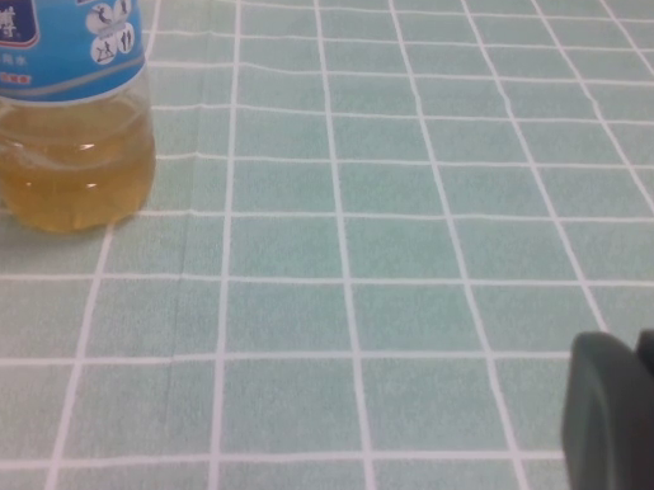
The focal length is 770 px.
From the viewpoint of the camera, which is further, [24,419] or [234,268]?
[234,268]

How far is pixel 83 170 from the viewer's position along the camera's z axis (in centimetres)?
24.8

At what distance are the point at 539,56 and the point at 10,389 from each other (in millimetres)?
289

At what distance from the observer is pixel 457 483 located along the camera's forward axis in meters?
0.199

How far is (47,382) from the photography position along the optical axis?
21.6 cm

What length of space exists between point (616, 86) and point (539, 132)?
2.48 inches

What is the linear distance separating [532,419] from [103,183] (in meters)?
0.153

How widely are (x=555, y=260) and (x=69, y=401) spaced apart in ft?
0.538

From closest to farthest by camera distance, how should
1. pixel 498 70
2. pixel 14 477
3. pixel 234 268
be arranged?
1. pixel 14 477
2. pixel 234 268
3. pixel 498 70

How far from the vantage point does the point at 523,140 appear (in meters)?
0.325

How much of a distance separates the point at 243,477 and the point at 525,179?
169 millimetres

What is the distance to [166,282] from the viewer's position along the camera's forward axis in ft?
0.815

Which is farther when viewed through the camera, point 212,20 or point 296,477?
point 212,20

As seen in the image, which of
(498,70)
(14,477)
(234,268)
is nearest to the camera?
(14,477)

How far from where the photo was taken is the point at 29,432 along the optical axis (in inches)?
8.04

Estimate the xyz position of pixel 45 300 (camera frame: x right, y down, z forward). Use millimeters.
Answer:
(-87, 17, 240)

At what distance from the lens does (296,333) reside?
0.771 feet

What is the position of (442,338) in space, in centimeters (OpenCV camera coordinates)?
(3.6, 2.9, 23.7)

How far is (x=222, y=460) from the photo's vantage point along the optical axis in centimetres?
20.0

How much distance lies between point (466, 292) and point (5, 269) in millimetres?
148

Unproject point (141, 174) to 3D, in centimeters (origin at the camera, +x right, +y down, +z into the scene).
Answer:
(-6.3, -2.4, 26.5)

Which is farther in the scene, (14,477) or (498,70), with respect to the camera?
(498,70)

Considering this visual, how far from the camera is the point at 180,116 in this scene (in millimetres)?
323
